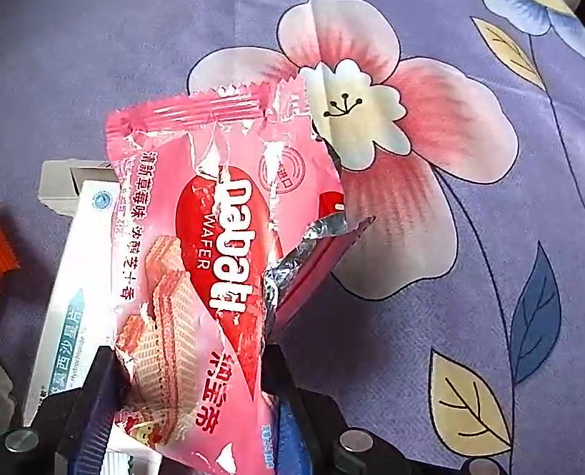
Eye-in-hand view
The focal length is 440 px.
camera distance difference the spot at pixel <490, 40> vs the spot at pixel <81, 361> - 0.079 meters
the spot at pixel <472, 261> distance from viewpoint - 0.179 meters
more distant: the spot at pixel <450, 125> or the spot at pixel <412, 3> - the spot at pixel <412, 3>
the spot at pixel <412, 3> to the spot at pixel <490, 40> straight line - 0.052 meters
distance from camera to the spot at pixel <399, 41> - 0.223 meters
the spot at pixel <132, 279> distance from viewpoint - 0.112 meters
